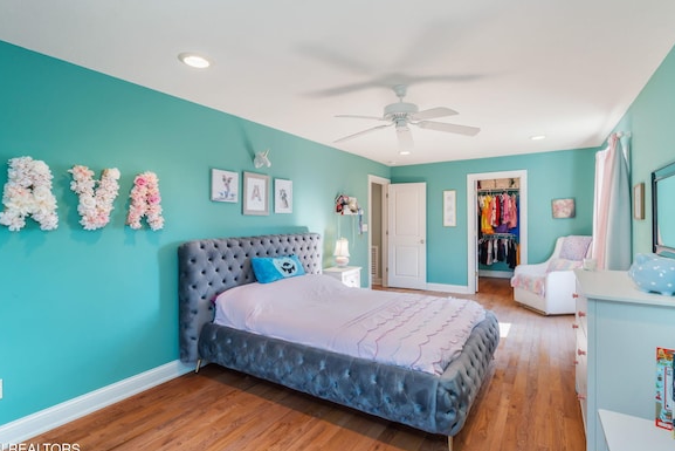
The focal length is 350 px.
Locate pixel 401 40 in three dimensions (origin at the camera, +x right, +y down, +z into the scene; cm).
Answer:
(38, -109, 203)

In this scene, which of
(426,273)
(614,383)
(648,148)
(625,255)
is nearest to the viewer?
(614,383)

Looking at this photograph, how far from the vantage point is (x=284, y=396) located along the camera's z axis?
108 inches

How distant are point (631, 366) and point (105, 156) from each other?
3.54 metres

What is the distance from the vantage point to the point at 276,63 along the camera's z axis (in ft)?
7.79

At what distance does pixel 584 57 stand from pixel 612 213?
1.54 meters

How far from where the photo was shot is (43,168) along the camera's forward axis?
222 cm

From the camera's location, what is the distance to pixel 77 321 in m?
2.49

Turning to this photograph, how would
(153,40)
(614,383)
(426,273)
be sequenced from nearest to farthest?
(614,383)
(153,40)
(426,273)

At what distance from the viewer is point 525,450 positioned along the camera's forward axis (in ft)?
6.61

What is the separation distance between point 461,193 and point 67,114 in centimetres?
544

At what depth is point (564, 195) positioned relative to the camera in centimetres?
526

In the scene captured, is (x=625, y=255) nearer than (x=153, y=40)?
No

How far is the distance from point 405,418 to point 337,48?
2.28m

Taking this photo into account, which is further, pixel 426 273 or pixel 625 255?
pixel 426 273

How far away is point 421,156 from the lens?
5764 millimetres

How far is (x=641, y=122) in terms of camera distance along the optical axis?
2702mm

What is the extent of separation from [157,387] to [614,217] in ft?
13.8

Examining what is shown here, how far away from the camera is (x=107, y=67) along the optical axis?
2495 millimetres

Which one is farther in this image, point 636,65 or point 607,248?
point 607,248

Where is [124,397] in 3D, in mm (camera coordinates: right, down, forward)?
(-1621, 1311, 2718)

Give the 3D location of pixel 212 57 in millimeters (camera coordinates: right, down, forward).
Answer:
(-828, -1113, 2322)

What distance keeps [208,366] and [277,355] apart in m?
1.09
